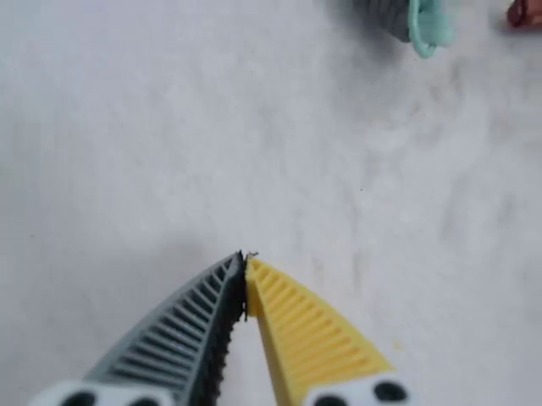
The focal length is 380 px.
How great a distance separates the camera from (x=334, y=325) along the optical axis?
10.0 cm

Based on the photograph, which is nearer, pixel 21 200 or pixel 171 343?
pixel 171 343

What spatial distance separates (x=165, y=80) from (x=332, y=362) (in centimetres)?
14.4

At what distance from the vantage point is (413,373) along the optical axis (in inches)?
5.84

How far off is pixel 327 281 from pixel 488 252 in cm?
6.7

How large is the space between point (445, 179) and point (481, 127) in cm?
2.9

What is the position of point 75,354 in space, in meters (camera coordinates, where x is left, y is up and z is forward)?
(0.078, -0.060, 0.153)

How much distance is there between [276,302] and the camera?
0.110 meters

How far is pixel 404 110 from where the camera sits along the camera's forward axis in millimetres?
170

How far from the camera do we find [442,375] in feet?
0.484

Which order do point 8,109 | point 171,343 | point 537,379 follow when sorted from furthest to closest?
point 8,109
point 537,379
point 171,343

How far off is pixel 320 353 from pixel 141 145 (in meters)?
0.123

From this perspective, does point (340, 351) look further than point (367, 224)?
No

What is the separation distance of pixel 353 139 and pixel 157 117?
0.089 m

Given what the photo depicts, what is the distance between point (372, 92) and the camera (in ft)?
0.566

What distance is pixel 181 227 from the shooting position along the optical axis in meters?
0.163

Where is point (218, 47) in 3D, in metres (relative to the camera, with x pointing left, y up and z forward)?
(0.025, 0.073, 0.180)

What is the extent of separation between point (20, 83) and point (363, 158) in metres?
0.163

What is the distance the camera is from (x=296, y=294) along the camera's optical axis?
0.370ft

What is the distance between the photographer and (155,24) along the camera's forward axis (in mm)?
184

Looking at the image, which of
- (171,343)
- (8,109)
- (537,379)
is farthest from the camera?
(8,109)

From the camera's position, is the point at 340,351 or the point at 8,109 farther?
the point at 8,109

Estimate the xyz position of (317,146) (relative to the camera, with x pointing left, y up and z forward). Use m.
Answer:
(-0.020, 0.025, 0.169)
